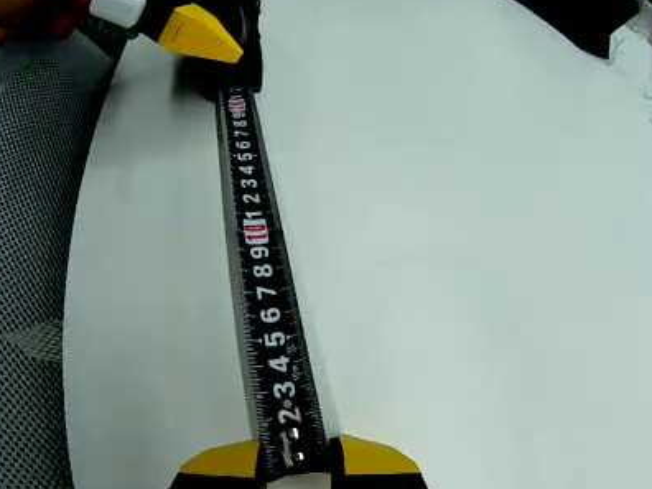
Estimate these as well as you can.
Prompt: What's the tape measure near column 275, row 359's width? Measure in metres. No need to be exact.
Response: 0.02 m

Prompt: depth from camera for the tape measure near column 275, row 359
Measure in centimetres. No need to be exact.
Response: 12 cm

